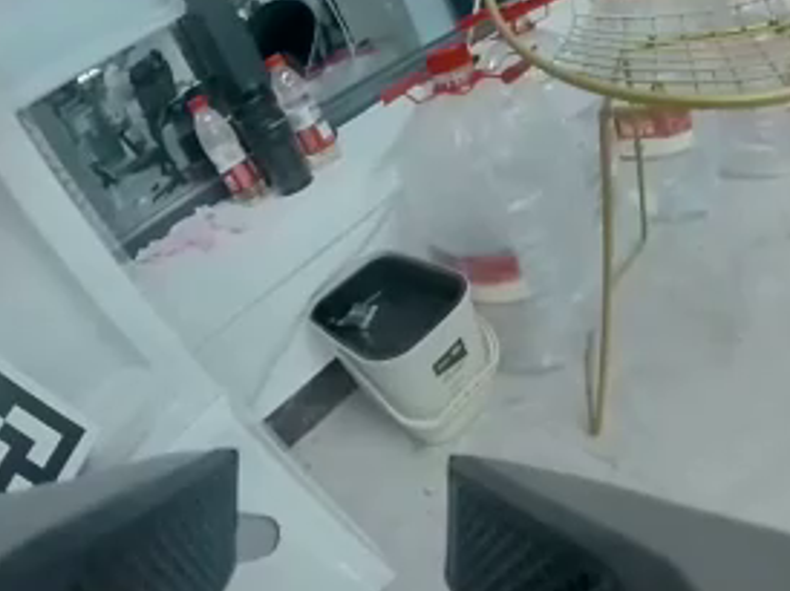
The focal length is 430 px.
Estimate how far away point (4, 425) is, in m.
0.154
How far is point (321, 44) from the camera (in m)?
1.131
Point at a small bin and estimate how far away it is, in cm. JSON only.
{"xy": [399, 330], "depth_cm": 69.8}
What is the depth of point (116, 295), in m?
0.285
